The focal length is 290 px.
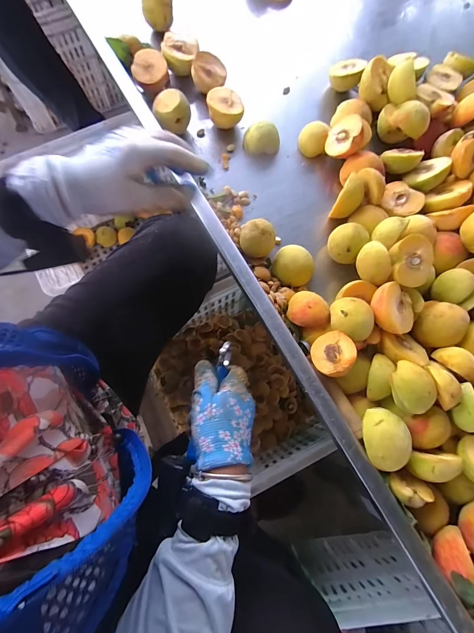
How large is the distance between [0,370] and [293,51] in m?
1.024

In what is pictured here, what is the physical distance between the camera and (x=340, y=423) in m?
0.330

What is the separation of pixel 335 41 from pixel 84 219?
2.708 feet

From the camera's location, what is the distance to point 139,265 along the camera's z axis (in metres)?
0.415

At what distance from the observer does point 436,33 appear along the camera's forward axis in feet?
2.112

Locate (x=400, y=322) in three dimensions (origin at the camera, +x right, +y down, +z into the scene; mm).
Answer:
(201, 9, 360)

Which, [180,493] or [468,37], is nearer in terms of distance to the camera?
[180,493]

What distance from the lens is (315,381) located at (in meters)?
0.343

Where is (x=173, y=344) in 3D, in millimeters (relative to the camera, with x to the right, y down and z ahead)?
(-144, 67, 635)

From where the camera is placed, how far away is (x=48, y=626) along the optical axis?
0.138 metres

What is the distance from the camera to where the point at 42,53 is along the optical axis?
0.739 m

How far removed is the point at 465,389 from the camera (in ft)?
1.112

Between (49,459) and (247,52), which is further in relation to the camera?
(247,52)

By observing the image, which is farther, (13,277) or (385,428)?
(13,277)

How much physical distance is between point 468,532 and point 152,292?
0.485m

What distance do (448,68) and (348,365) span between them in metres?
0.569

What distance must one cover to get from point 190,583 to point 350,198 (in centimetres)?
50.3

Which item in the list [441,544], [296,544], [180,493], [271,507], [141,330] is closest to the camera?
[180,493]

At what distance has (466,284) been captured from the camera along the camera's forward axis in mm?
391

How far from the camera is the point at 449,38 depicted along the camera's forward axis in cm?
64.8

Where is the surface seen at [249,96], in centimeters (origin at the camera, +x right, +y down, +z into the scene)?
(3.4, -65.4, 90.7)

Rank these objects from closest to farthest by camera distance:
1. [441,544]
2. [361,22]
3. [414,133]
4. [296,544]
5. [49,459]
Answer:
[49,459] < [441,544] < [414,133] < [296,544] < [361,22]

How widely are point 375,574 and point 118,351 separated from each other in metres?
0.632
